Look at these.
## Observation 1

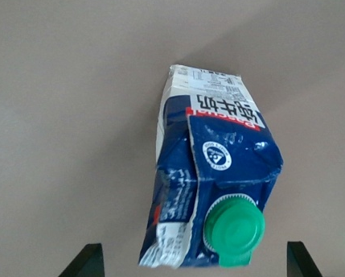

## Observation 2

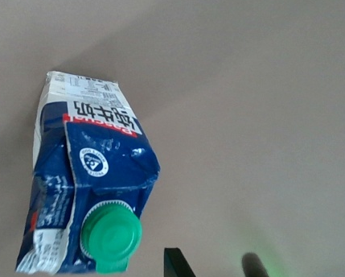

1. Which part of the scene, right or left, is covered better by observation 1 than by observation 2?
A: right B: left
B
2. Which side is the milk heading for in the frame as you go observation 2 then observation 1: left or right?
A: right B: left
A
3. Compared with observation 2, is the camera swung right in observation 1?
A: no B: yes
A
